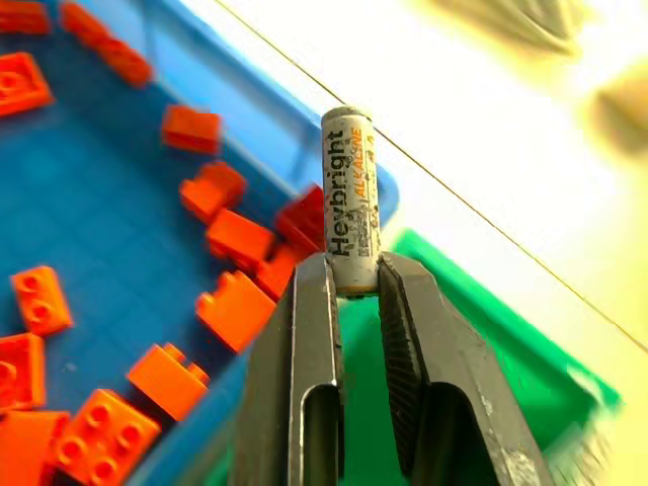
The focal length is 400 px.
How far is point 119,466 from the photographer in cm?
15.7

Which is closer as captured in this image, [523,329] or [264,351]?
[264,351]

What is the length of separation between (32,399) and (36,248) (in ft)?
0.25

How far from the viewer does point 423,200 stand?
0.27m

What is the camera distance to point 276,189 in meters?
0.24

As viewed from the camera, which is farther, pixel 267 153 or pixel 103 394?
pixel 267 153

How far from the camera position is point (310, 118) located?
20.6 cm

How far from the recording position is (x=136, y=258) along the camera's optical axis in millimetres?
208

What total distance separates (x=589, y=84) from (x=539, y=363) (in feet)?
1.03

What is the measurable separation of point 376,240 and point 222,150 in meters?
0.17

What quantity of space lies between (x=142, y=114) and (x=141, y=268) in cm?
9.7

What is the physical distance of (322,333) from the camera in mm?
65

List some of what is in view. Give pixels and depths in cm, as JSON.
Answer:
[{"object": "battery", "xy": [349, 198], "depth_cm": 9.9}]

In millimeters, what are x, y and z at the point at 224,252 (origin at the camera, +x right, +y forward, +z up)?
(-50, 213, -5)

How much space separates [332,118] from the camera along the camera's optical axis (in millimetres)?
103

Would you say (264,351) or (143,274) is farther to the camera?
(143,274)

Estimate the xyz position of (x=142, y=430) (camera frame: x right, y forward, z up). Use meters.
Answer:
(-0.072, 0.162, -0.077)

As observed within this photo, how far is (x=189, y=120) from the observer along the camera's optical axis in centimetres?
23.4
